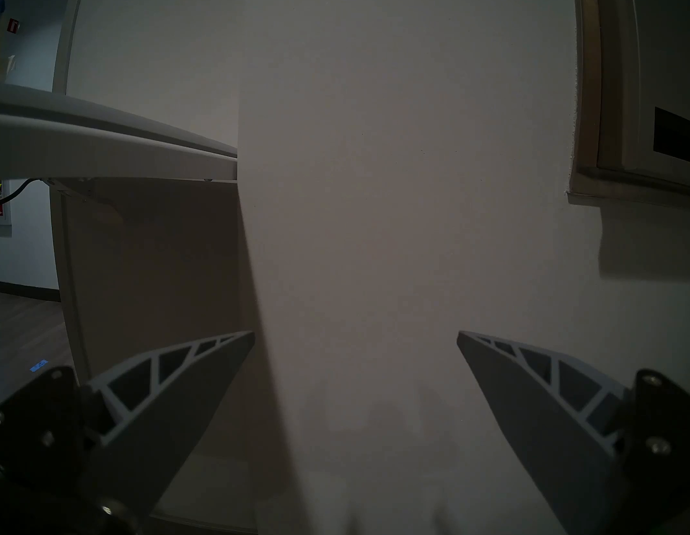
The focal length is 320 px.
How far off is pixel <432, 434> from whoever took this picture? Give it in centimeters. approximately 30.8 centimeters
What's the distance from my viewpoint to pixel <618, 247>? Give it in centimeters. approximately 26.3 centimeters
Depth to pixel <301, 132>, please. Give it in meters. approximately 0.238 meters
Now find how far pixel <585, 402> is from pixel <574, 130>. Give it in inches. approximately 10.5 inches
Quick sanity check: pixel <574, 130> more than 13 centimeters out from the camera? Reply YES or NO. YES
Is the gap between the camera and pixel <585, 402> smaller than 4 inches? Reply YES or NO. YES
